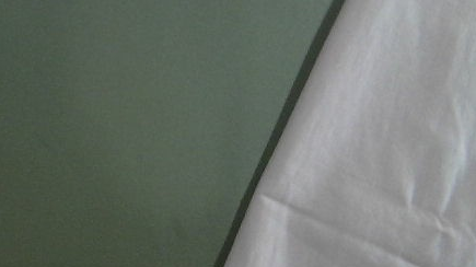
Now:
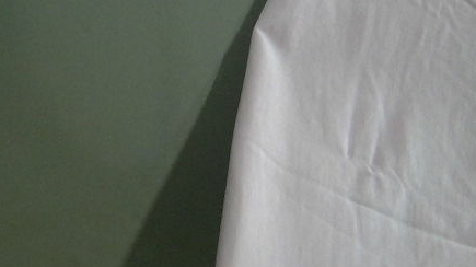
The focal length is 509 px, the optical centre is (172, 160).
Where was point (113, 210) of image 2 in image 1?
out of view
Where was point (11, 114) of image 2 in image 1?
out of view
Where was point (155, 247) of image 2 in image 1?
out of view
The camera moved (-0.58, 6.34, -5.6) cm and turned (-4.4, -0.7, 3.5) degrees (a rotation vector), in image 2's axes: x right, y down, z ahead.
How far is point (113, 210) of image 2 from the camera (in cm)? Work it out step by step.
In image 1: out of view, so can't triangulate
Depth by eye ~ 23.8 cm
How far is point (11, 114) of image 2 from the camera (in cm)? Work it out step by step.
In image 1: out of view, so can't triangulate
Depth by eye ~ 23.8 cm
